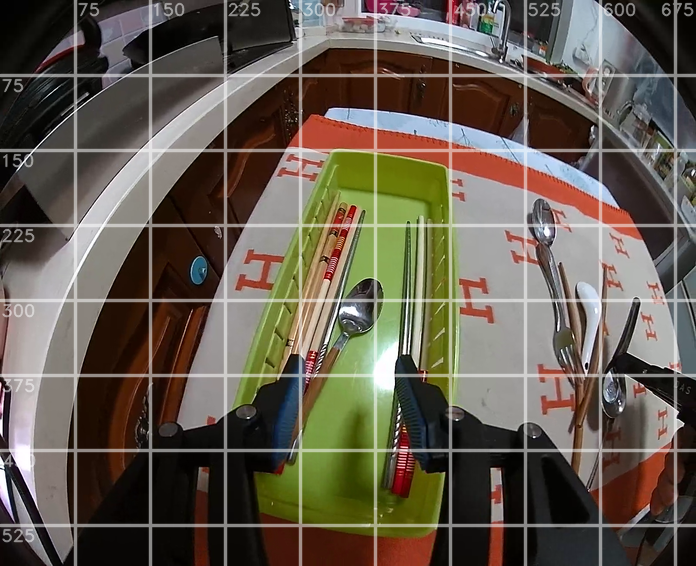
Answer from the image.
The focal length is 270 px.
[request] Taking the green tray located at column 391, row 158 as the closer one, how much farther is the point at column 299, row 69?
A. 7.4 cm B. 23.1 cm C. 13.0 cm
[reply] B
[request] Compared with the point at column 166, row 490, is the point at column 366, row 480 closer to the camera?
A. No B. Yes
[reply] A
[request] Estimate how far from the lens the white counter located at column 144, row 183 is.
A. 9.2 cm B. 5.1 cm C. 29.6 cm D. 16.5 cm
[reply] D
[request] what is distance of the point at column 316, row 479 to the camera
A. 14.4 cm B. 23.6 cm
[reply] A
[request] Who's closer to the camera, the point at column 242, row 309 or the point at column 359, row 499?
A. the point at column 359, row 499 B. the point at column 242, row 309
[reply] A
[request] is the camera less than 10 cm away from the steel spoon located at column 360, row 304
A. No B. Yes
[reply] A
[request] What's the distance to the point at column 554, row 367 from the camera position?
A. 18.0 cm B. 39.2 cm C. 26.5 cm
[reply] A
